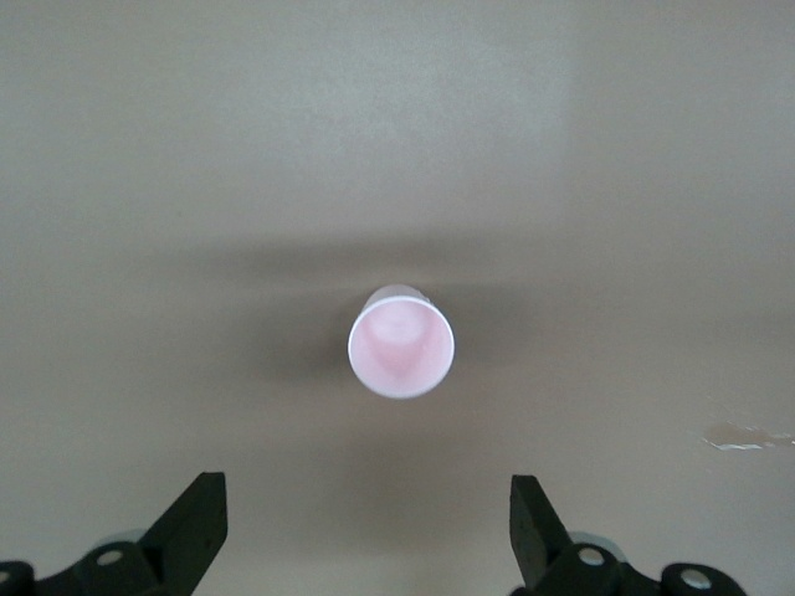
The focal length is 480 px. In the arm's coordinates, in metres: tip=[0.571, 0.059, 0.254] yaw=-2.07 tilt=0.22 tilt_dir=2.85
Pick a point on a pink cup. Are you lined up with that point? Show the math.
Pink cup: pixel (385, 334)
Spot straight below the gripper: (374, 298)
Gap right in the image ≈ 0.008 m
Gap up in the image ≈ -0.039 m
Image right, in the arm's axes = (cos(yaw), sin(yaw)) = (cos(-2.07), sin(-2.07)) = (-0.479, -0.878)
Image up, in the arm's axes = (-sin(yaw), cos(yaw)) = (0.878, -0.479)
Move = gap right × image right + gap up × image up = 0.008 × (-0.479, -0.878) + (-0.039) × (0.878, -0.479) = (-0.038, 0.012) m
Goal = tip + move = (0.571, 0.059) + (-0.038, 0.012) = (0.533, 0.071) m
Distance to move = √((-0.038)² + 0.012²) = 0.040 m
Lined up (within 0.02 m)? 0.040 ≥ 0.02, so no
